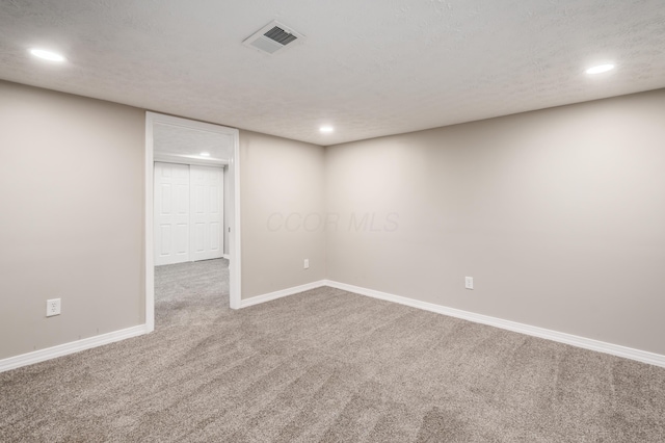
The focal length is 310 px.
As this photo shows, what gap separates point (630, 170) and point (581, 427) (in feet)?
6.95

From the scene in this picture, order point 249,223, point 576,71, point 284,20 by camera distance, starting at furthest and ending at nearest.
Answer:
point 249,223, point 576,71, point 284,20

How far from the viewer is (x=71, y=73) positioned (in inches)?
86.8

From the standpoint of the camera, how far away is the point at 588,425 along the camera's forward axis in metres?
1.78

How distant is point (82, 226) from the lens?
274 centimetres

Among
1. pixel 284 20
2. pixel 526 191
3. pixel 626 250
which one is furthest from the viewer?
pixel 526 191

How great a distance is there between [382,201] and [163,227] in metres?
4.80

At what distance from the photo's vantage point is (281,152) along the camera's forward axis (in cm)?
432

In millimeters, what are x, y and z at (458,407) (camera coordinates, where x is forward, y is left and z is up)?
(1947, -796, -1169)

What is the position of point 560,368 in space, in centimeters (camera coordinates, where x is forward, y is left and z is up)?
(241, -178, -115)

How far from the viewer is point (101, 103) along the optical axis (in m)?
2.80

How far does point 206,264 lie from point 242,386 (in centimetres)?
488

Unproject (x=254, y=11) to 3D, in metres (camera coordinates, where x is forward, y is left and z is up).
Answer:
(1.50, 0.38, 1.01)

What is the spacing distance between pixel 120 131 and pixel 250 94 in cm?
138

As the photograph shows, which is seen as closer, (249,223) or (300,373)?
(300,373)

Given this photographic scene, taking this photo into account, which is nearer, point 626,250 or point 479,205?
point 626,250

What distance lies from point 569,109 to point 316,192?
3.19m

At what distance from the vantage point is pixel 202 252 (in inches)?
277

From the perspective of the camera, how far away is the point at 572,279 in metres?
2.89

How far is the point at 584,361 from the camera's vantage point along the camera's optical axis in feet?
8.31

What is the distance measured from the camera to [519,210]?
10.4ft

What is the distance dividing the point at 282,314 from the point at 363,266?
144 cm

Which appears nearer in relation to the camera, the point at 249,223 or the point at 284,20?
the point at 284,20
